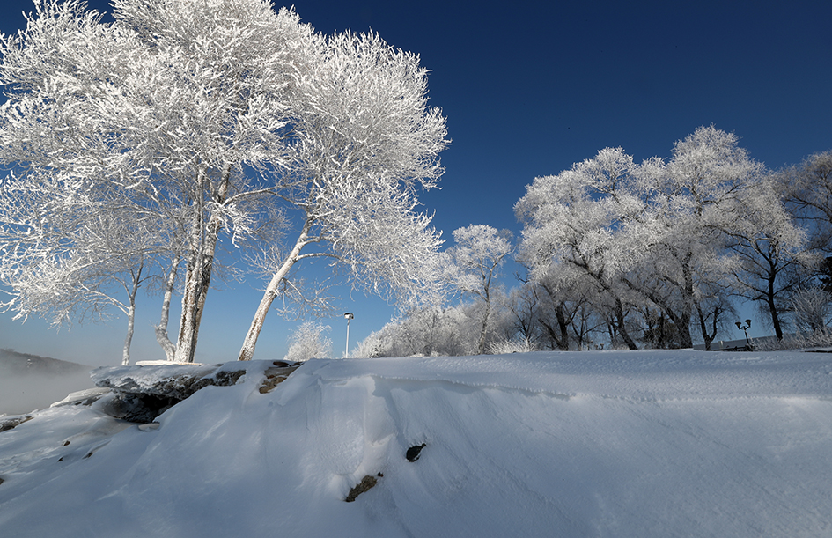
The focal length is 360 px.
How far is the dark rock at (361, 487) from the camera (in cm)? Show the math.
Edges: (346, 501), (379, 472)
Actual size ≈ 23.5 cm
Size in the image = √((379 - 346)² + (501 - 472)²) = 44 px
Distance from the camera = focal length · actual size / size in the image = 360 · 23.5 / 44 = 192.3 cm
